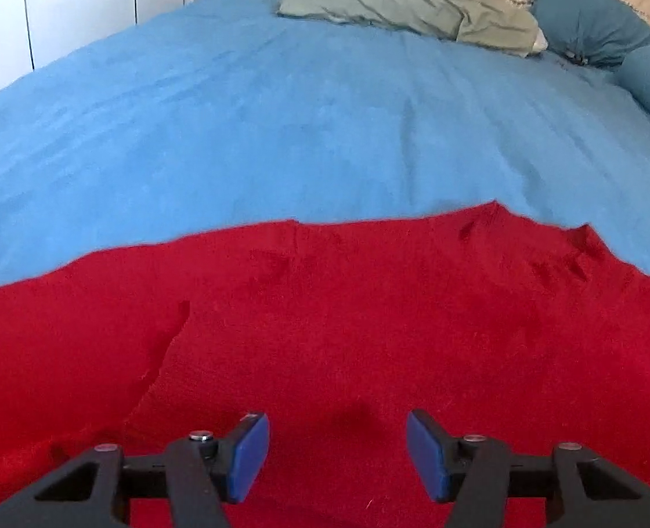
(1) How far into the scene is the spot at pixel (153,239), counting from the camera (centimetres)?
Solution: 24.4 centimetres
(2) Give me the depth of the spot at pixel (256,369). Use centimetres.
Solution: 17.7 centimetres
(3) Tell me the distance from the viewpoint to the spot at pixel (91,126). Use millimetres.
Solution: 362 millimetres
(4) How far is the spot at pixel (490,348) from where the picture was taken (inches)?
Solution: 7.8 inches
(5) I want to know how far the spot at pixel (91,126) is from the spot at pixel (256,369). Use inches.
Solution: 12.9 inches
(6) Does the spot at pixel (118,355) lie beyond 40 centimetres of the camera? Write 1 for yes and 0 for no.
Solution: 0
